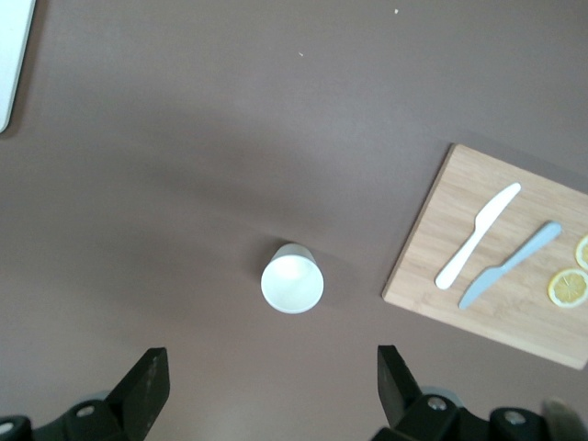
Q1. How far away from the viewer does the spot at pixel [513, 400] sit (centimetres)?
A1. The camera is 56.4cm from the spot at pixel [513, 400].

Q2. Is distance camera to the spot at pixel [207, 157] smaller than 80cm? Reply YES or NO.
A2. YES

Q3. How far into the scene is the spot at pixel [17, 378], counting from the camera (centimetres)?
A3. 56.4cm or so.

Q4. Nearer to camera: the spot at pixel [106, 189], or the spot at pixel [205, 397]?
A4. The spot at pixel [106, 189] is nearer.

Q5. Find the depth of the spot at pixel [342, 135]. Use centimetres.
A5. Roughly 47.2cm from the viewpoint.

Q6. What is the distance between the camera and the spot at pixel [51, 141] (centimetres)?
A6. That's 47.7cm.

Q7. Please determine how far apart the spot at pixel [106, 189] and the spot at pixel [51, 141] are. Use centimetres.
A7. 9.3cm or so.

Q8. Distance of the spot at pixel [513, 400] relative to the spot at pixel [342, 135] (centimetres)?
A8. Close to 50.1cm.

